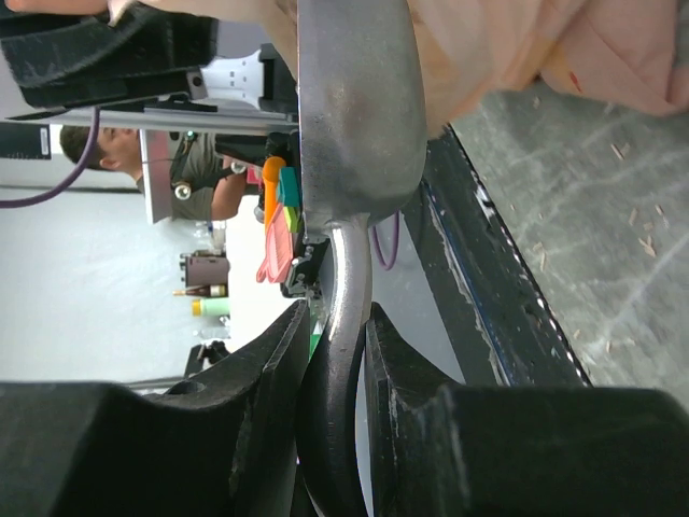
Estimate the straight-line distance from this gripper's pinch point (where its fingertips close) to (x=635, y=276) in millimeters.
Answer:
166

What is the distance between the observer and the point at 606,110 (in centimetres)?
23.1

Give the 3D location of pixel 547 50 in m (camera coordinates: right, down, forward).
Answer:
(0.098, -0.104, 0.211)

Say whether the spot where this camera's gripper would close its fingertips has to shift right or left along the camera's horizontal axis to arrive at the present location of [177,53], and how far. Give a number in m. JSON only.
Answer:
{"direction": "left", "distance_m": 0.096}

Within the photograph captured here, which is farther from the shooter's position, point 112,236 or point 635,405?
point 112,236

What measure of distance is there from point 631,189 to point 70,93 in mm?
306

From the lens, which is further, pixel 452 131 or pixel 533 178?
pixel 452 131

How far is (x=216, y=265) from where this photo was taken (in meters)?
2.68

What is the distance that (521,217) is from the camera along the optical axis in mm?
297

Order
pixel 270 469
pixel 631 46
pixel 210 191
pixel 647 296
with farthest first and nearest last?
pixel 210 191, pixel 647 296, pixel 631 46, pixel 270 469

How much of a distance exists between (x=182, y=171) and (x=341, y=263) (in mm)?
1451

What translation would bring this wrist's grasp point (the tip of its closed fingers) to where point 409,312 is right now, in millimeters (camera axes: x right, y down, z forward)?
(68, 44, 316)

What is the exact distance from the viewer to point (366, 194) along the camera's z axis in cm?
12.7

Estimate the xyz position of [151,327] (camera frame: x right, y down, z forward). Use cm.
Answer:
(-125.8, 44.9, 263.3)

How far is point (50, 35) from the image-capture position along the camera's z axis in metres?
0.21

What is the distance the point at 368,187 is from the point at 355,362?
5.1 centimetres

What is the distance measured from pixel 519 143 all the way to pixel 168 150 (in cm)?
85.8

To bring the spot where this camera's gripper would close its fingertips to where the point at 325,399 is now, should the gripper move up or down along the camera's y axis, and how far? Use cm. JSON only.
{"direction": "down", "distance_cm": 1.8}

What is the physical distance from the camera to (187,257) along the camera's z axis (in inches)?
106.49

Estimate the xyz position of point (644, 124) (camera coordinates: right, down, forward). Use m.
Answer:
(0.147, -0.066, 0.211)

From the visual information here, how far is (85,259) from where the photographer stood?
108.87 inches

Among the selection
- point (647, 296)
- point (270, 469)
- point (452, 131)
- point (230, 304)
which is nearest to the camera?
point (270, 469)

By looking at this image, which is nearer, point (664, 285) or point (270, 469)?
point (270, 469)

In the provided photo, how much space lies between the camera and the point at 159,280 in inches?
111.07

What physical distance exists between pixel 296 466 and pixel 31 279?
124.62 inches

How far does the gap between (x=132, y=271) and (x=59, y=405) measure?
312.6cm

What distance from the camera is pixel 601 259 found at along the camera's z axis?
0.24 metres
